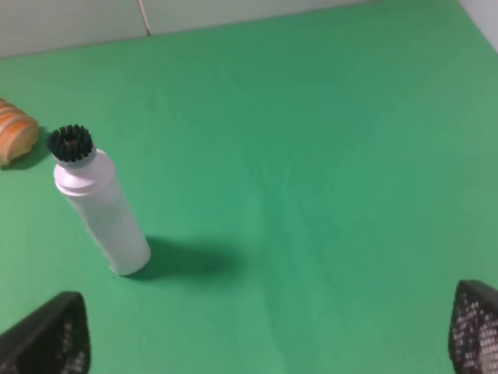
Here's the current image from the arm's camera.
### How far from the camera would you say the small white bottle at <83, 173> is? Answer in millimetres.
About 310 millimetres.

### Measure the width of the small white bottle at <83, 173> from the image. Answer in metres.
About 0.033 metres.

